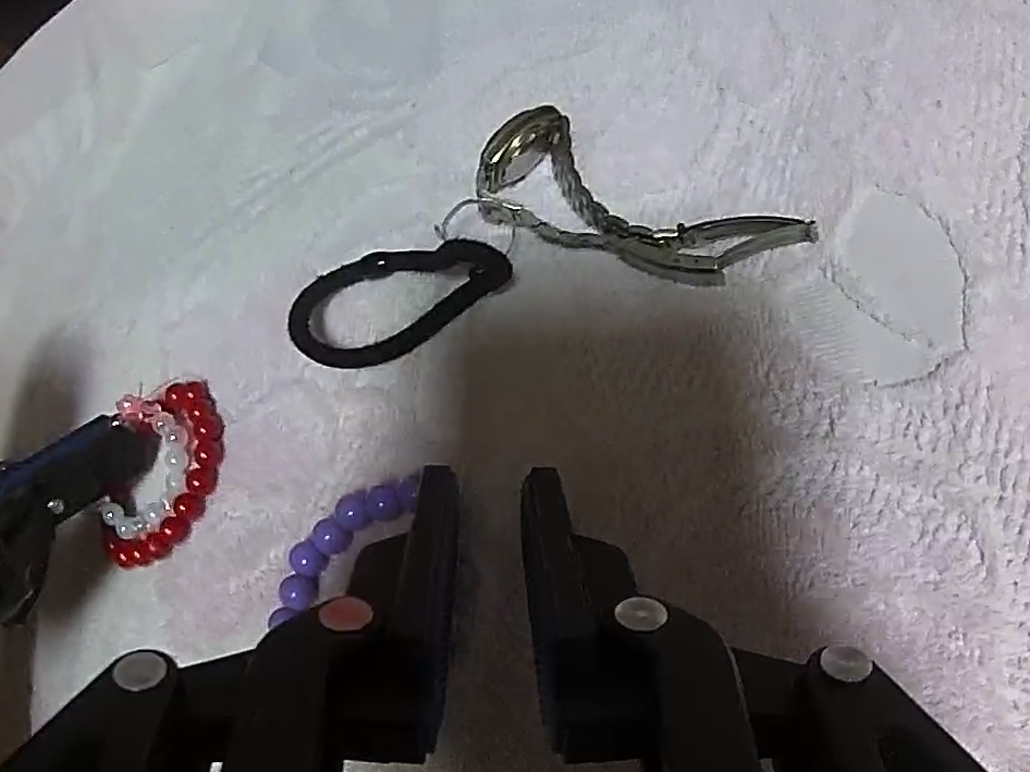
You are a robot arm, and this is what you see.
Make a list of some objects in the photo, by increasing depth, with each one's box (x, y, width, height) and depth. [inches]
- purple bead bracelet: [268, 473, 152, 156]; 6.1 in
- metal wristwatch: [474, 105, 343, 179]; 6.1 in
- black hair tie: [287, 238, 226, 131]; 6.8 in
- red bead bracelet: [100, 380, 123, 188]; 7.9 in

